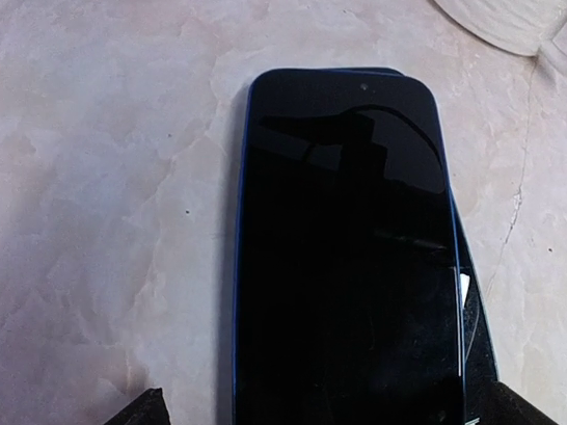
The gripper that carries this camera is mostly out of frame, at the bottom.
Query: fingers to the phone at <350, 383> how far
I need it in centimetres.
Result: 1.5
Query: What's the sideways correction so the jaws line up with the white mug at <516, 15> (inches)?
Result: 4.3 to the right
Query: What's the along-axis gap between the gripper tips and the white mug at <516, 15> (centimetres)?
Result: 13.5
